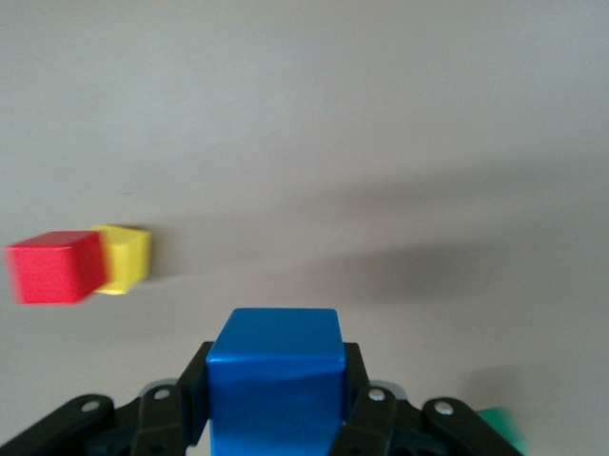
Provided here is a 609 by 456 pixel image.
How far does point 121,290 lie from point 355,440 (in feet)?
1.018

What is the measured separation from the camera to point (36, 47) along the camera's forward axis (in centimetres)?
33.1

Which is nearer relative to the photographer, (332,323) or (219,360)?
(219,360)

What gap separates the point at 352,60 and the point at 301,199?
0.134 m

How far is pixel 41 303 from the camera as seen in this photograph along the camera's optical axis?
283 millimetres

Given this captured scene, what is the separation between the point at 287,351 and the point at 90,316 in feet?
1.121

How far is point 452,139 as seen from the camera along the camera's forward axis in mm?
337

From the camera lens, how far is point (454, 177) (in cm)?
34.6

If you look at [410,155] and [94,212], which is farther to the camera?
[94,212]

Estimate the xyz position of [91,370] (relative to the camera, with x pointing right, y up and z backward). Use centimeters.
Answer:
(-24.4, -16.1, -41.4)

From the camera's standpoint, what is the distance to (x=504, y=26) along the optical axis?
0.313m

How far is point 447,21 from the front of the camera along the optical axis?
314mm

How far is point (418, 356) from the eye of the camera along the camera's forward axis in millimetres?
394

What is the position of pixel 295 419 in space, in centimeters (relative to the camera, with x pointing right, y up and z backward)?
(-0.5, -7.6, -14.6)

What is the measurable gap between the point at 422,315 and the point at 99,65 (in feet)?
1.295

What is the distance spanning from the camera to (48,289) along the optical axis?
28.0 centimetres

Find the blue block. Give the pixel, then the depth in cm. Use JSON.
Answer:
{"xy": [274, 371], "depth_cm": 14.3}

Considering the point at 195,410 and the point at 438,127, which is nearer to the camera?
the point at 195,410
